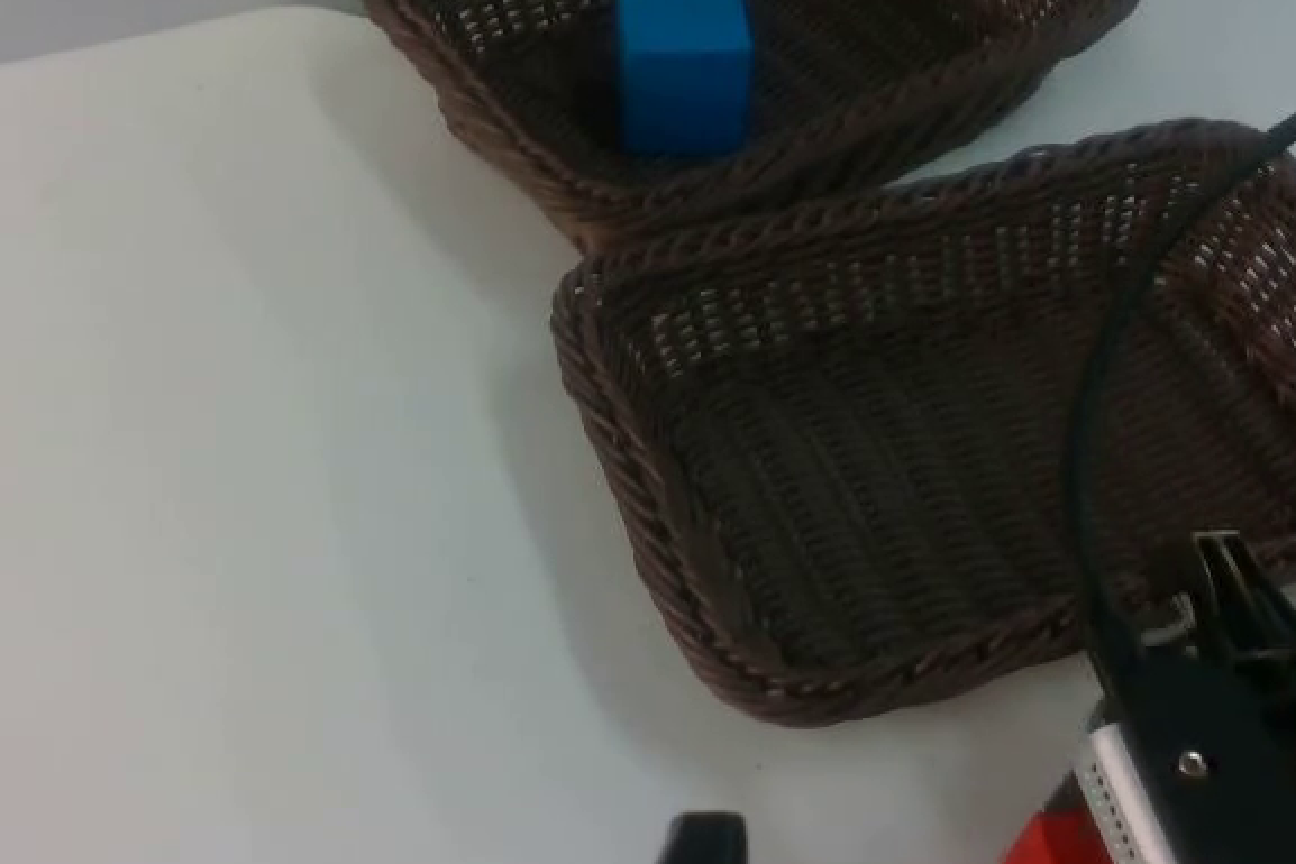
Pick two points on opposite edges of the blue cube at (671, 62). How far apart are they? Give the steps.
Actual size: about 5.2 cm
Opposite edges: (618, 62), (751, 62)
Apparent size = 751 - 618 = 133 px
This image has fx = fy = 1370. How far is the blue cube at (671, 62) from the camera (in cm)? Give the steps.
Depth = focal length * actual size / apparent size = 1370 * 5.2 / 133 = 53.6 cm
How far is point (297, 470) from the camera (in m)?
0.494
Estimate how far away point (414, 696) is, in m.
0.447
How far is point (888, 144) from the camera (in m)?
0.546
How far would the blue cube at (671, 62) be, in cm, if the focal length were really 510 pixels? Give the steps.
Depth = focal length * actual size / apparent size = 510 * 5.2 / 133 = 19.9 cm
